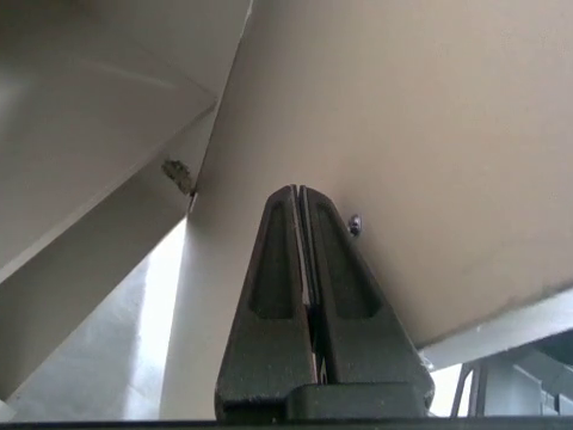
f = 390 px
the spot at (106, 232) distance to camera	0.578 m
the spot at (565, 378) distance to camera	0.420 m
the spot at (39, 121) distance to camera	0.353 m
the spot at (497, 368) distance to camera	0.427 m
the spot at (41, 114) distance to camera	0.357 m
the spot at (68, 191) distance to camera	0.330 m
